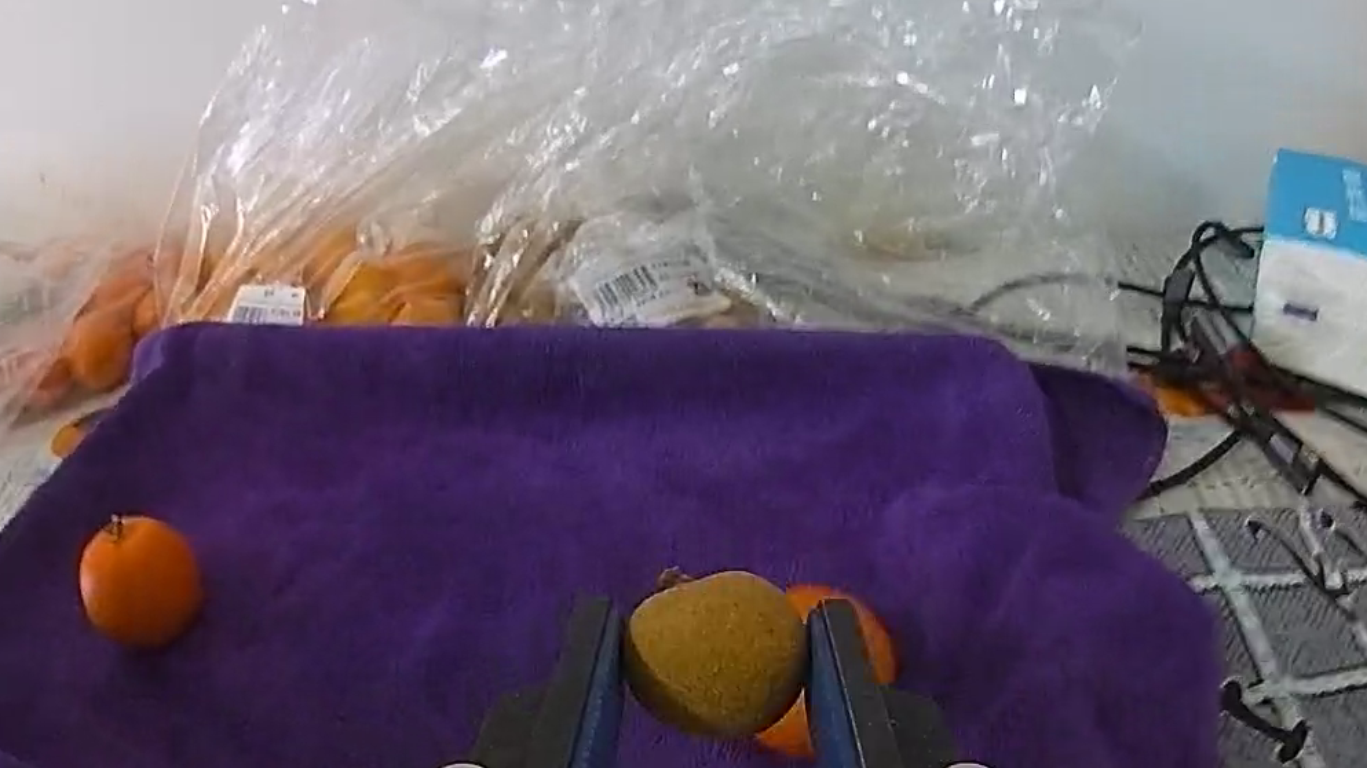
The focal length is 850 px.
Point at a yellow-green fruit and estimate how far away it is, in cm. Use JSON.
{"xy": [716, 648], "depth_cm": 10.8}
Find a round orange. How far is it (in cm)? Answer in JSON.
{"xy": [135, 567], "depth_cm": 20.6}
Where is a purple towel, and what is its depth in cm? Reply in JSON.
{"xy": [395, 505], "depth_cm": 26.5}
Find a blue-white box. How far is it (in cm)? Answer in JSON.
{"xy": [1352, 270], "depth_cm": 25.4}
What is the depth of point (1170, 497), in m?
0.238
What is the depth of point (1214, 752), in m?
0.152
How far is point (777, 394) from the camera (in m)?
0.271
